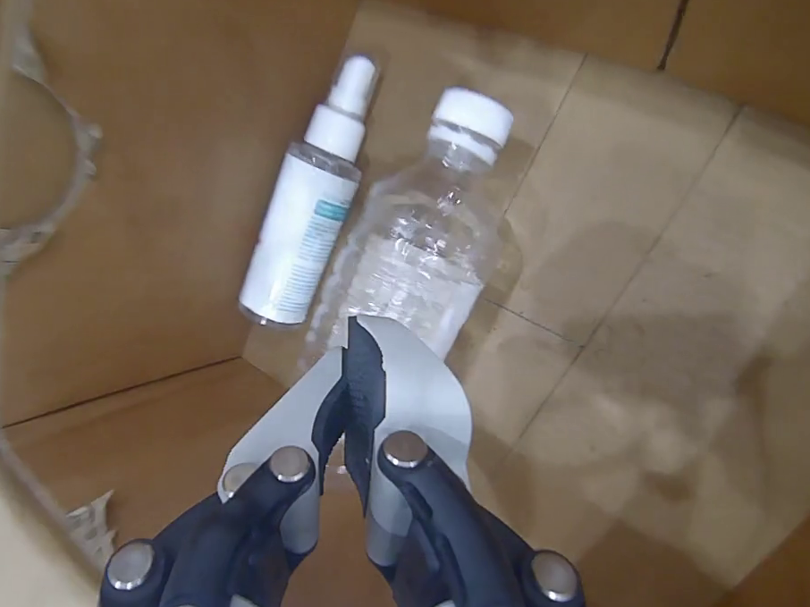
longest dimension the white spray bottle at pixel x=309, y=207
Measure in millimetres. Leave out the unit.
139

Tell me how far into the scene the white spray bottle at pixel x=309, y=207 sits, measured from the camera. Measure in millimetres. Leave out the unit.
210

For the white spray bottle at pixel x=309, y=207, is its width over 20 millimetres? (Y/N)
Y

